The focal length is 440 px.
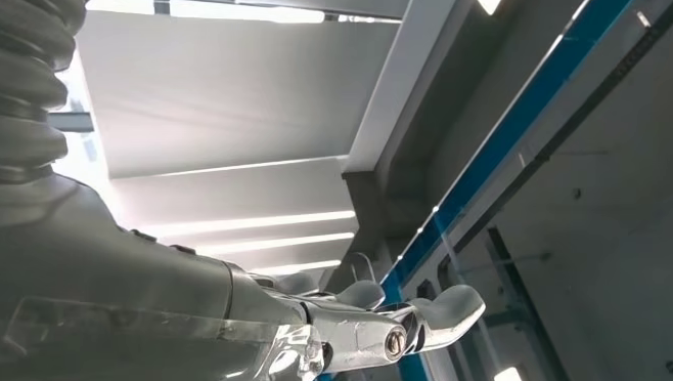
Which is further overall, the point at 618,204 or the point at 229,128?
the point at 229,128

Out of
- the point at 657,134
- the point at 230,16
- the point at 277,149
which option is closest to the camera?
the point at 657,134

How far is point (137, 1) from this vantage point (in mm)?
2516

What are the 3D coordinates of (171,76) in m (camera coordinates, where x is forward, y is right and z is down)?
(2.929, -1.078, -0.750)

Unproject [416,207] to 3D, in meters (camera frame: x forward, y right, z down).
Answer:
(4.136, 0.762, 0.158)

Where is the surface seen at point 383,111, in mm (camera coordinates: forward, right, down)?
(3433, 369, -624)

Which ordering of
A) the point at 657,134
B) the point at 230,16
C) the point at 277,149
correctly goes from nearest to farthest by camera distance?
the point at 657,134
the point at 230,16
the point at 277,149

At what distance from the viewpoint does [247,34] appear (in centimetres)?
277.9

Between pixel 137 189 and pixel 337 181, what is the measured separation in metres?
1.639

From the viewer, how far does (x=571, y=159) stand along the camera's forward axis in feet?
7.503

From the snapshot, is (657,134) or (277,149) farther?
(277,149)

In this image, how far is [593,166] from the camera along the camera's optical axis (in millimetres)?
2159

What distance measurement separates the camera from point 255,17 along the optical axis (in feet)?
8.873

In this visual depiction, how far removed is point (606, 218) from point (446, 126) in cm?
154.0

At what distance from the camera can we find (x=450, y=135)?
3.483m

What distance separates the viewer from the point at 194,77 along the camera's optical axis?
9.758 feet

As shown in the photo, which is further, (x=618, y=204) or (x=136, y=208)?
(x=136, y=208)

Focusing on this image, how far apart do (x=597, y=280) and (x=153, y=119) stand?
9.807 feet

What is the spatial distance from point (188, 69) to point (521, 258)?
96.32 inches

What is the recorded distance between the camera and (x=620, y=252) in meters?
2.055

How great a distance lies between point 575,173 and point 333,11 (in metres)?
1.743

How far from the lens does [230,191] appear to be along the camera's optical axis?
376.2cm

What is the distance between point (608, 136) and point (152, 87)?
8.985 feet
